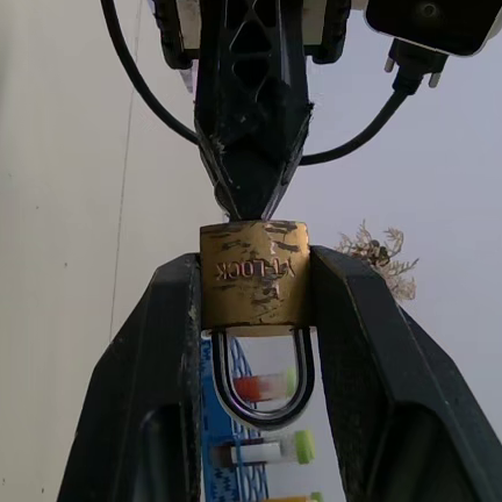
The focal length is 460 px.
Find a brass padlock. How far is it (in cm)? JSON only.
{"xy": [256, 275], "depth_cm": 9.6}
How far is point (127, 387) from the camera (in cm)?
6.3
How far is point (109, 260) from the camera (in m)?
0.394
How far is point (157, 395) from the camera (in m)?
0.061
